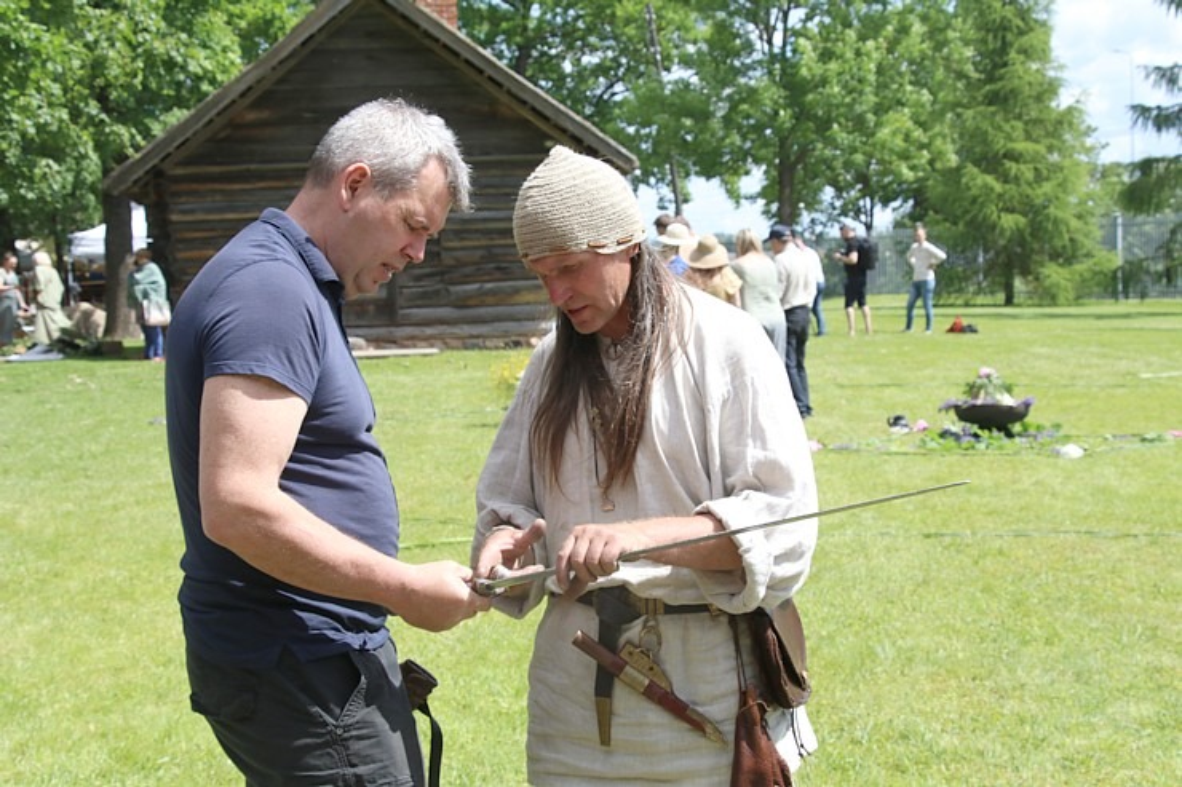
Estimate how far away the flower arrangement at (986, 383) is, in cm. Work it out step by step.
Endpoints: (963, 391), (1012, 391)
True size ≈ 37.9 cm
Size in pixels = 1012 - 963 = 49 px
Focal length ≈ 1390 px
Distance from the camera = focal length * true size / size in pixels = 1390 * 37.9 / 49 = 1075.1 cm
